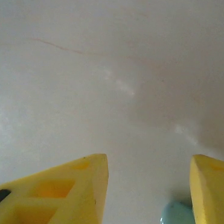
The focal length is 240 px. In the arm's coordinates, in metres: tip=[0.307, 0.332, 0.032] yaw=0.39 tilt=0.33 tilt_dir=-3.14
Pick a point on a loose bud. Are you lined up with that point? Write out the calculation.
Loose bud: pixel (176, 214)
Where the gripper would land: (159, 142)
Error right in the image ≈ 0.011 m
Error up in the image ≈ -0.035 m
Image right, in the arm's axes = (cos(yaw), sin(yaw)) = (cos(0.39), sin(0.39)) = (0.925, 0.380)
Image up, in the arm's axes = (-sin(yaw), cos(yaw)) = (-0.380, 0.925)
Move = error right × image right + error up × image up = 0.011 × (0.925, 0.380) + (-0.035) × (-0.380, 0.925) = (0.023, -0.028) m
Goal = tip + move = (0.307, 0.332) + (0.023, -0.028) = (0.330, 0.304) m
Length of the move = √(0.023² + (-0.028)²) = 0.036 m
Lined up (within 0.02 m)? 0.036 ≥ 0.02, so no
